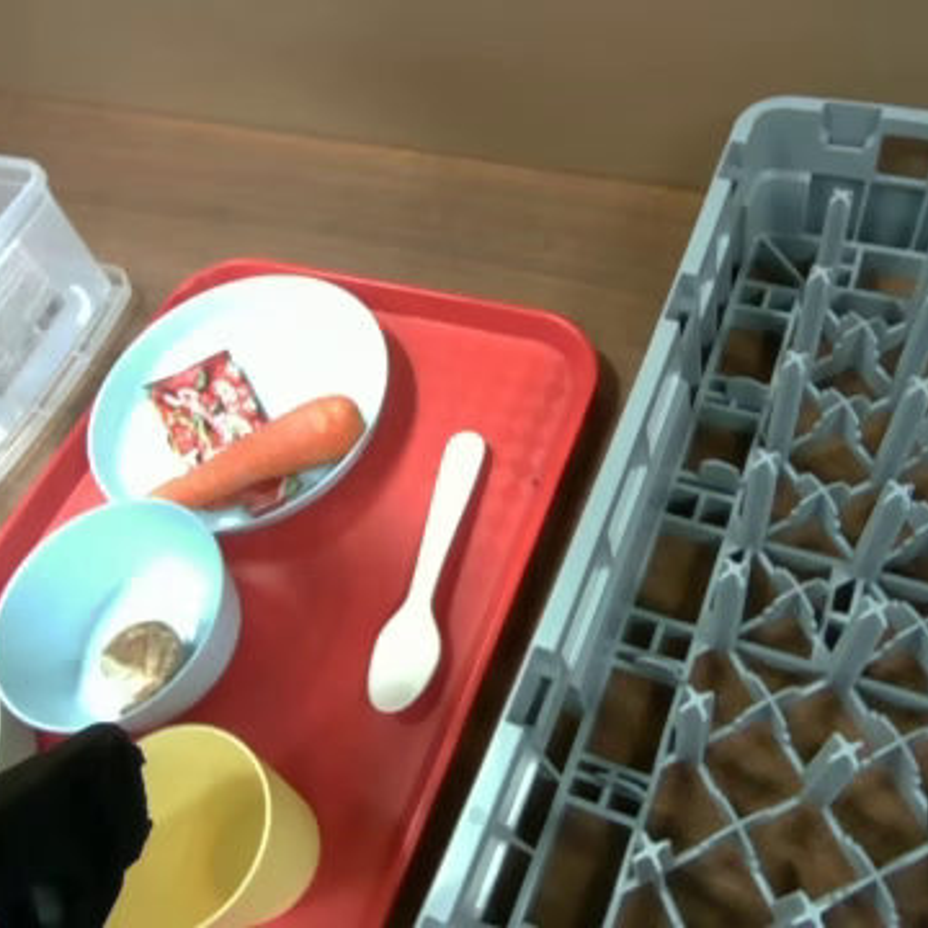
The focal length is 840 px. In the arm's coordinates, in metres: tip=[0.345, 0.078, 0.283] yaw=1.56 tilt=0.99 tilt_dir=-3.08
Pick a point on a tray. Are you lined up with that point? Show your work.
Tray: at (488, 362)
Spot straight below the gripper: (617, 919)
Error right in the picture ≈ -0.063 m
Error up in the picture ≈ 0.294 m
Picture right, in the arm's axes = (cos(yaw), sin(yaw)) = (cos(1.56), sin(1.56)) = (0.011, 1.000)
Picture up, in the arm's axes = (-sin(yaw), cos(yaw)) = (-1.000, 0.011)
Move = error right × picture right + error up × picture up = -0.063 × (0.011, 1.000) + 0.294 × (-1.000, 0.011) = (-0.295, -0.060) m
Target = tip + move = (0.345, 0.078) + (-0.295, -0.060) = (0.050, 0.018) m
Length of the move = √((-0.295)² + (-0.060)²) = 0.301 m
Lined up (within 0.02 m)? 0.301 ≥ 0.02, so no
